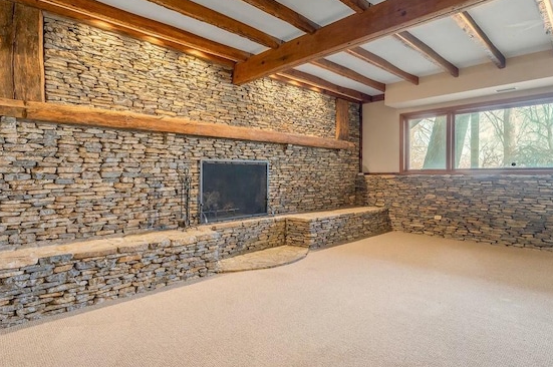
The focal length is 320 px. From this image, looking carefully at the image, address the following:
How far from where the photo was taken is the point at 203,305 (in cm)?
292

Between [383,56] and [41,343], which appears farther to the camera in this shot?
[383,56]

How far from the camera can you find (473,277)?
12.6 ft

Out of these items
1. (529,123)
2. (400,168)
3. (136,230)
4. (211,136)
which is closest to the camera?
(136,230)

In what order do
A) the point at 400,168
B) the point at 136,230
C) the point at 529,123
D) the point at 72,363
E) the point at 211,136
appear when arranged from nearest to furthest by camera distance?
the point at 72,363 < the point at 136,230 < the point at 211,136 < the point at 529,123 < the point at 400,168

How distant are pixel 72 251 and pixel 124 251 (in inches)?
17.5

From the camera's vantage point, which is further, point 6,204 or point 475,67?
point 475,67

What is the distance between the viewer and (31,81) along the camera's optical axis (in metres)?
3.12

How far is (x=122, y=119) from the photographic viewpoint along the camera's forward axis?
144 inches

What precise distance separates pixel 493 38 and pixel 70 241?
5783 mm

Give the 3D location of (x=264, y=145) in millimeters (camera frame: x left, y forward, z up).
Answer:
(209, 5381, 638)

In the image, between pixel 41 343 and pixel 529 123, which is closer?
pixel 41 343

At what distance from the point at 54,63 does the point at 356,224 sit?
5180 mm

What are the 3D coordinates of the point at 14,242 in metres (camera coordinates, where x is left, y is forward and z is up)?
(2.58, 3.04, -0.58)

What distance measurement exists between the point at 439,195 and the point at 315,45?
13.2 feet

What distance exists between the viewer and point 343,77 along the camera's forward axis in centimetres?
583

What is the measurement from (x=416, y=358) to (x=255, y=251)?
299 centimetres

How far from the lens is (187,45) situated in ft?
13.4

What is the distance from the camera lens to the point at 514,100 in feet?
18.0

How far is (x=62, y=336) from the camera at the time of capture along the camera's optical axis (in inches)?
91.6

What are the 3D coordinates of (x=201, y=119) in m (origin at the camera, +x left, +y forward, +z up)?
(1.08, 4.52, 0.91)

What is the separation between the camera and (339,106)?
6.85 meters

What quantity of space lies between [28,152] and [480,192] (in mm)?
6683
